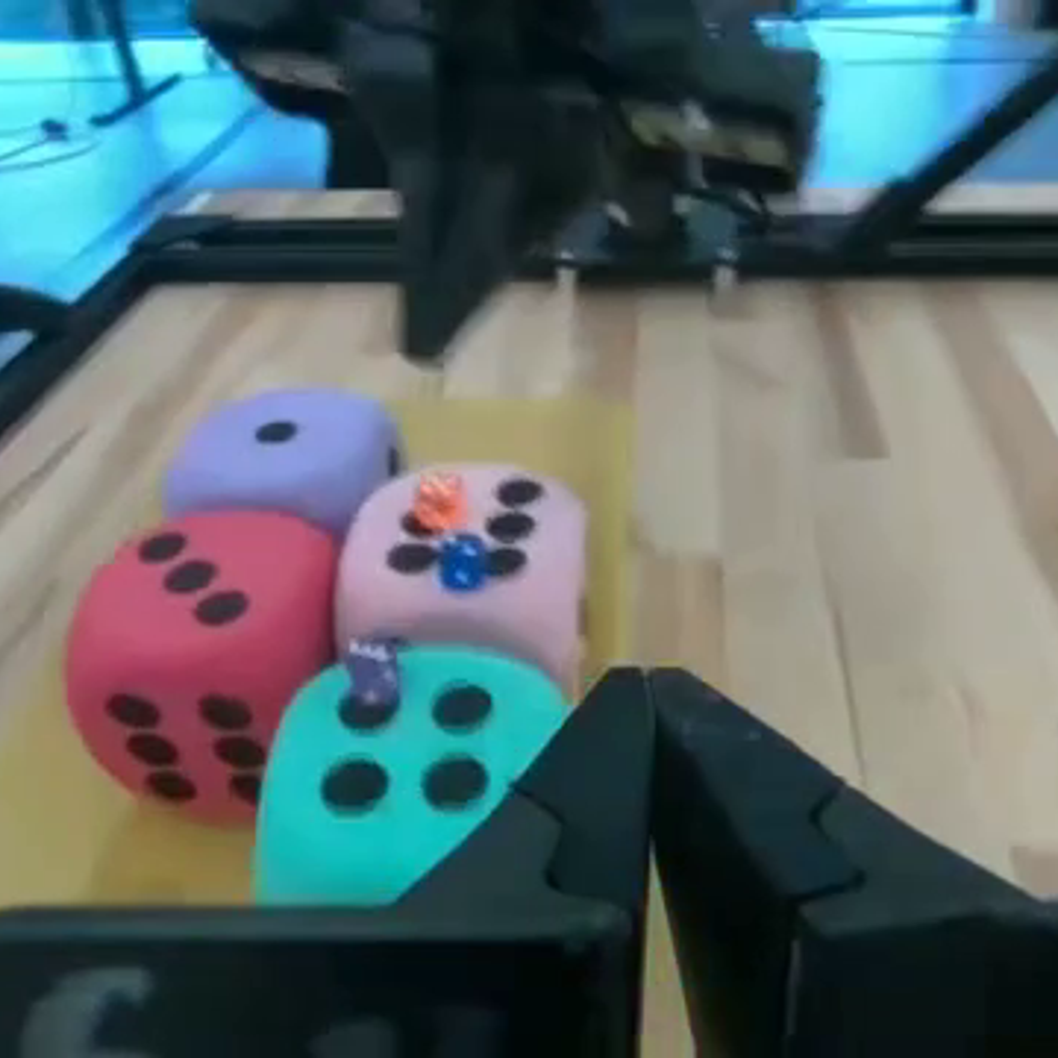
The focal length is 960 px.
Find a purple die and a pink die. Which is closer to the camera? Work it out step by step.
Purple die: pixel (289, 454), depth ≈ 36.3 cm
Pink die: pixel (480, 583), depth ≈ 29.7 cm
Comparison: 29.7 < 36.3
Closer: pink die
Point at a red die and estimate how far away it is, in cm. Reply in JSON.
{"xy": [198, 642], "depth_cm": 28.4}
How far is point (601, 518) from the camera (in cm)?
38.3
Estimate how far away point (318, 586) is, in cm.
31.1
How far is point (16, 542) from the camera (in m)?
0.462
